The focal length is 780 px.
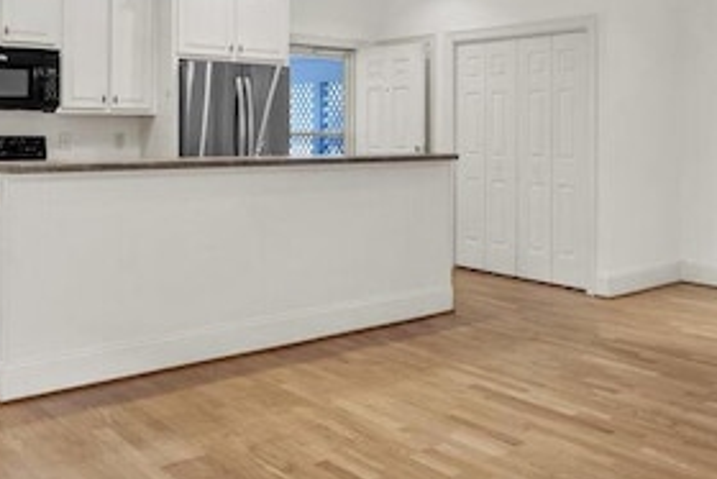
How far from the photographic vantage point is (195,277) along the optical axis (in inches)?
171

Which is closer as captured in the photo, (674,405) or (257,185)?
(674,405)

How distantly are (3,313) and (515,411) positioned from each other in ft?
7.70

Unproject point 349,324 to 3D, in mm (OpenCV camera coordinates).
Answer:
(-29, 496, 4997)

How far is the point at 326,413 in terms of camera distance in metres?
3.65

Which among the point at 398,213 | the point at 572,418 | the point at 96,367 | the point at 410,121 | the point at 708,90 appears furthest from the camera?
the point at 410,121

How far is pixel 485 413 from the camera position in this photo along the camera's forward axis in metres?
3.58

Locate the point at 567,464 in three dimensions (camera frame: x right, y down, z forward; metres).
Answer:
(0.80, 0.83, 3.02)

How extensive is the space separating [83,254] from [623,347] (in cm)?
297

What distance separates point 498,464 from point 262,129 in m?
3.93

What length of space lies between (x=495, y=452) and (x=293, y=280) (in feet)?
6.26

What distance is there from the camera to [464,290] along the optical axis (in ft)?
20.5

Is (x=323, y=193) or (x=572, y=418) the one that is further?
(x=323, y=193)

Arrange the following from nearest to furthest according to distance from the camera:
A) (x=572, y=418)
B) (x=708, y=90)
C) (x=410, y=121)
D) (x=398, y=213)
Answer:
1. (x=572, y=418)
2. (x=398, y=213)
3. (x=708, y=90)
4. (x=410, y=121)

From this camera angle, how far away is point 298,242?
15.5ft

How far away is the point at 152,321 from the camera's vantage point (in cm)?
426

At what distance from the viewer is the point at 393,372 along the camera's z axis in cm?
422

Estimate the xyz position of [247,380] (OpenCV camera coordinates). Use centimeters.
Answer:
(-53, 68, 417)

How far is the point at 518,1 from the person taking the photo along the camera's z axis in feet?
20.6

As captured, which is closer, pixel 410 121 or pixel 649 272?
pixel 649 272

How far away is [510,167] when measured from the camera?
6.57 metres

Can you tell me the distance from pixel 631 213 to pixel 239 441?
3.82 metres

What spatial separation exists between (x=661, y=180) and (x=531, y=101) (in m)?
1.26
